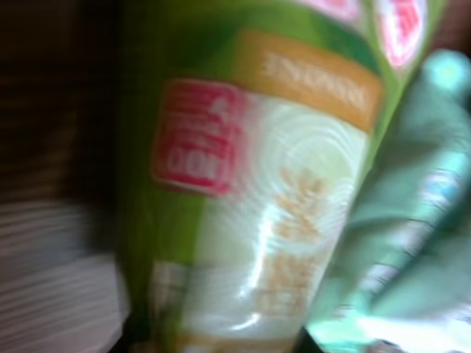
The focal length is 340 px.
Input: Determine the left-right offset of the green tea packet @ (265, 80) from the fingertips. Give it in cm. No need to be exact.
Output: Something like 1 cm right.
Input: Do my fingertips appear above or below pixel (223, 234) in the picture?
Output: The fingertips appear below pixel (223, 234) in the picture.
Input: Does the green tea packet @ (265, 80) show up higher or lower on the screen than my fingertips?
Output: In the picture, the green tea packet @ (265, 80) appears higher than the fingertips.
